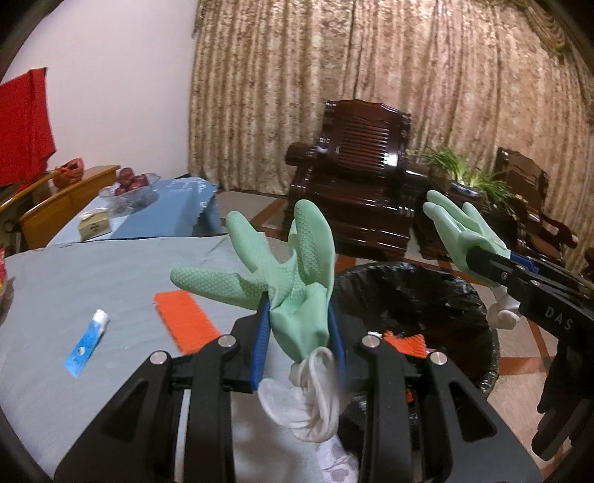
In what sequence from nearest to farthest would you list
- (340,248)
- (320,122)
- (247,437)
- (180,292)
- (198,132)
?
(247,437)
(180,292)
(340,248)
(320,122)
(198,132)

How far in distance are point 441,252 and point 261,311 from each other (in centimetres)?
163.5

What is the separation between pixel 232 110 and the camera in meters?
1.94

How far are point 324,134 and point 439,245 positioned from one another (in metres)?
1.19

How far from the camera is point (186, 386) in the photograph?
61mm

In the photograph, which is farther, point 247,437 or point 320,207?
point 320,207

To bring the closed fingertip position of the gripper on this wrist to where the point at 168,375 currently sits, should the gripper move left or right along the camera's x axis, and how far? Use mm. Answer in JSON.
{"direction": "left", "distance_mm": 43}

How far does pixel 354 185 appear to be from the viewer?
5.160ft

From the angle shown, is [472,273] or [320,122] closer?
[472,273]

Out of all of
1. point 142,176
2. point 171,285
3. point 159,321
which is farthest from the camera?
point 142,176

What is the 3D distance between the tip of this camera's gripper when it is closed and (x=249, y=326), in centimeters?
4.5

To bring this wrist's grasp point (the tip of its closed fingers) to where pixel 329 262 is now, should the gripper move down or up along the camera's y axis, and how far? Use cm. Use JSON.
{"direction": "up", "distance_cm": 2.5}

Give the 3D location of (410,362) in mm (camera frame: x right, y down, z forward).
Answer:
(41, 43, 69)

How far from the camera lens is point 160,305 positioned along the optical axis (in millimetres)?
298

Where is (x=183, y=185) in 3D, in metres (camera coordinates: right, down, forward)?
(-0.508, -0.260, 0.896)

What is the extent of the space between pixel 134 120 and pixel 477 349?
2420 millimetres

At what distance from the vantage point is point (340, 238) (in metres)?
1.35

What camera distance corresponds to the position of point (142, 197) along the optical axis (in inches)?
25.89

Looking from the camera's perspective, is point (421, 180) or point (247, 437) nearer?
point (247, 437)

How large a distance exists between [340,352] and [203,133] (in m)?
2.64

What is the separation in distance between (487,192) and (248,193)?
2173 millimetres

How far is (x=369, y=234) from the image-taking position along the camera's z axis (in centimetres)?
128.8

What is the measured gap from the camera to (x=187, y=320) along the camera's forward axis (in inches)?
11.71

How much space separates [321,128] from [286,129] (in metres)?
0.46

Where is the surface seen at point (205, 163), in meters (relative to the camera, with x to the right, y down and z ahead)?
(-1.036, -0.899, 2.285)

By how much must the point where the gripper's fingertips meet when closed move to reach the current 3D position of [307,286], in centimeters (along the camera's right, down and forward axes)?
(0.5, -1.3, -1.4)

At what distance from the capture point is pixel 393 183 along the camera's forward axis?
144.2cm
